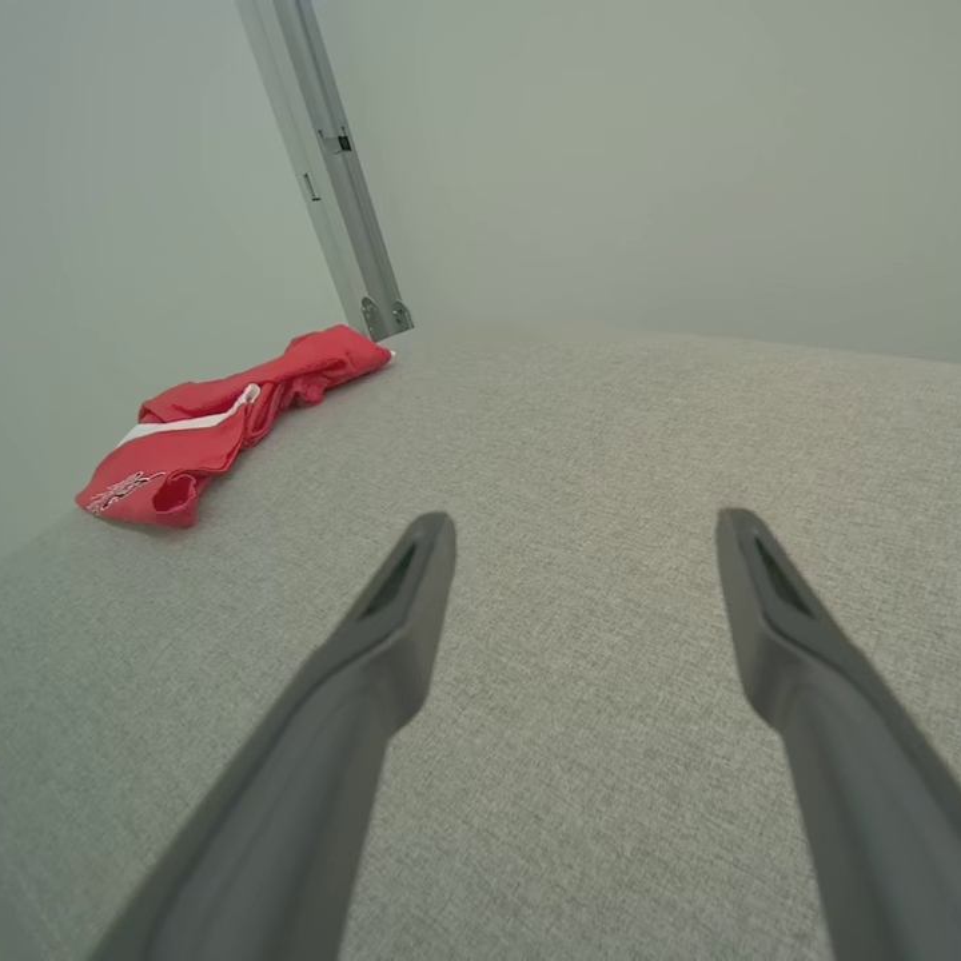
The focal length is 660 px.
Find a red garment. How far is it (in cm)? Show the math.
Position in the image: (208, 418)
Opposite edges: (104, 517), (330, 328)
Size in pixels = √((330 - 104)² + (517 - 328)²) = 295 px
Actual size ≈ 20.5 cm
Distance from the camera = focal length × actual size / size in pixels = 660 × 20.5 / 295 = 45.9 cm
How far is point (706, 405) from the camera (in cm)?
38.7
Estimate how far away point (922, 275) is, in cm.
64.5
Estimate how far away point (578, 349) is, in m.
0.498
